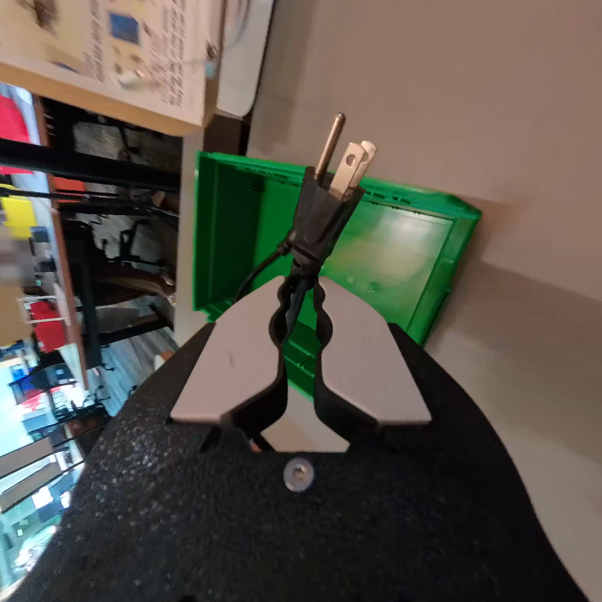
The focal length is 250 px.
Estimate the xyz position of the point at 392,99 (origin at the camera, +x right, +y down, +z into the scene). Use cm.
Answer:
(9.1, -20.0, 25.1)

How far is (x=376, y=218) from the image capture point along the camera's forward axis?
0.283 metres

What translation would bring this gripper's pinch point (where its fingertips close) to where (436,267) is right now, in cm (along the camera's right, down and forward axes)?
(11.5, -1.7, 7.1)

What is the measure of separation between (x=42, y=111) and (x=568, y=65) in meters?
1.619

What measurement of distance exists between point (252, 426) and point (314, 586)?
0.120 feet

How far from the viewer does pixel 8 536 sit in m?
3.679

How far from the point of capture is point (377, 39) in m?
0.248

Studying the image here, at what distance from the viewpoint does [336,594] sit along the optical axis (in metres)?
0.036

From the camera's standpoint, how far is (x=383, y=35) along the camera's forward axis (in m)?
0.244

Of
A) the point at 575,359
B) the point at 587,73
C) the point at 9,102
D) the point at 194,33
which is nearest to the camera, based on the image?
the point at 587,73

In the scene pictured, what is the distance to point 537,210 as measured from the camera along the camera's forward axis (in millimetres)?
205

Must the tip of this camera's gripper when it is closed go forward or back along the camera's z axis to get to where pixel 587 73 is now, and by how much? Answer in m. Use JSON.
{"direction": "forward", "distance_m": 0.032}

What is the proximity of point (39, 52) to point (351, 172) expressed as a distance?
313 mm

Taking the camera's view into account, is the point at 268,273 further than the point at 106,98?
Yes

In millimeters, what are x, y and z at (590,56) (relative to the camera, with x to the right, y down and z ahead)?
(198, -167, 173)

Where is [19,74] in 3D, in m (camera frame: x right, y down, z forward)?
(-0.240, -0.194, 0.216)

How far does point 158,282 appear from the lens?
1.951 m

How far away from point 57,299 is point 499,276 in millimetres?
2060

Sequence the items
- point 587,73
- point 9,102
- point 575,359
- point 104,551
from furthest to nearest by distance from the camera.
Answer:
point 9,102 → point 575,359 → point 587,73 → point 104,551

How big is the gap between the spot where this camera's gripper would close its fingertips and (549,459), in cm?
29.4

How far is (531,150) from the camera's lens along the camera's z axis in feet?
0.656

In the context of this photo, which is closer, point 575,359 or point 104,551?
point 104,551

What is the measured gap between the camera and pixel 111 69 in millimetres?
235

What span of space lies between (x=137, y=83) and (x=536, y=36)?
337 mm

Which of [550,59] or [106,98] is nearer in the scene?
[550,59]

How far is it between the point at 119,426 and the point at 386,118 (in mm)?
321

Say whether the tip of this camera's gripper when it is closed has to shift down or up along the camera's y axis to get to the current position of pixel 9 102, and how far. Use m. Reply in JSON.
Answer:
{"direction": "up", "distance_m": 0.837}
